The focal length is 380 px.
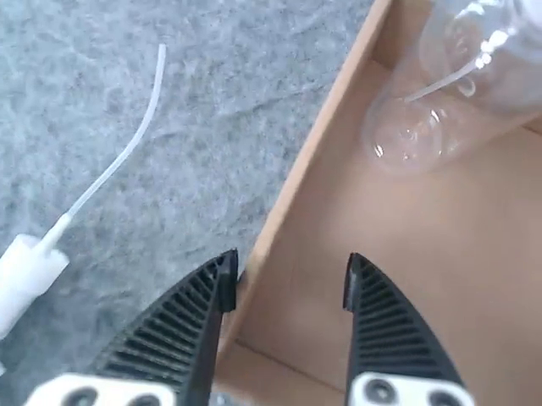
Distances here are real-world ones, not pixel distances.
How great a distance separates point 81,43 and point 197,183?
9.6cm

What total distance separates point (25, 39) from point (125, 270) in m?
0.131

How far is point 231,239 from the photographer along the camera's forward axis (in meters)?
0.178

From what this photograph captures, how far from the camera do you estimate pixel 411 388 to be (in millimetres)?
76

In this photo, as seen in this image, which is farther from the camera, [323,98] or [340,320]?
[323,98]

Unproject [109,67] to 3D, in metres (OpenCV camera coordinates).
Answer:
(-0.085, -0.069, 0.193)

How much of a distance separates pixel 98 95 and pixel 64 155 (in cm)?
3.4

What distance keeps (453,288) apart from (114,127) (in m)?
0.177

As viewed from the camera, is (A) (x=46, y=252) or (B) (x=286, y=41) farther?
(B) (x=286, y=41)

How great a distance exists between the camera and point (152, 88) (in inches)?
7.55

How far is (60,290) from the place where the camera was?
17.1 centimetres

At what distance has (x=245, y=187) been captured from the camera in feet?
0.601

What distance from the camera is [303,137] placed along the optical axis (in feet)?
0.618

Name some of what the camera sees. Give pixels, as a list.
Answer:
- boxed bottle [458,76]

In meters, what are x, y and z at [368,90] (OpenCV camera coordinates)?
(0.045, -0.057, 0.192)

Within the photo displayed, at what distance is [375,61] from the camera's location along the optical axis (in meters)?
0.194

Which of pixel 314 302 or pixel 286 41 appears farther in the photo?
pixel 286 41

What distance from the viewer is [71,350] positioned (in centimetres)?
16.6
